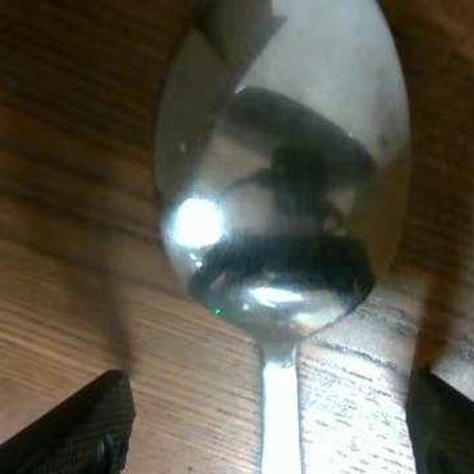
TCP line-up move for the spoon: right: 0 inches, up: 2 inches
